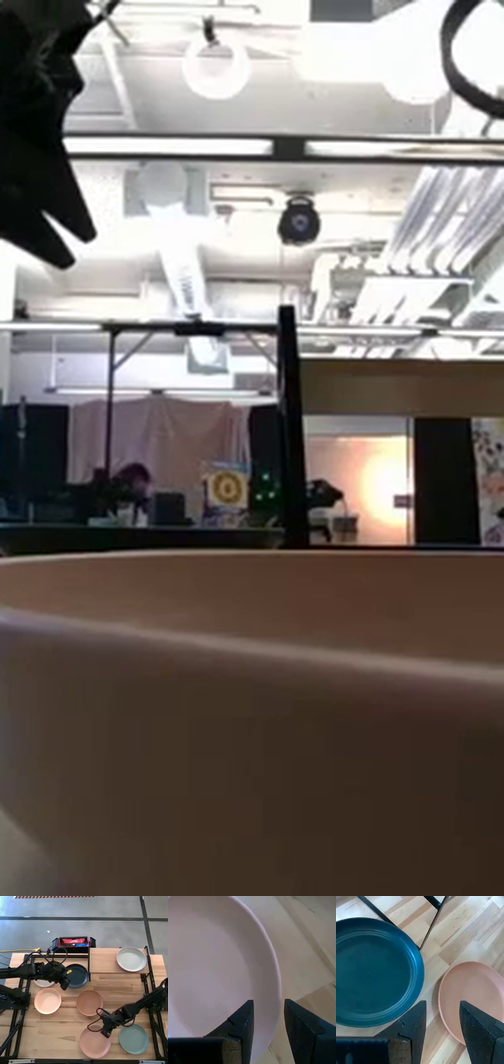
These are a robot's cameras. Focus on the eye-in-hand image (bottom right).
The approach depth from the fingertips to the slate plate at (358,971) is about 16.5 centimetres.
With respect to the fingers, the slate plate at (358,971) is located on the left.
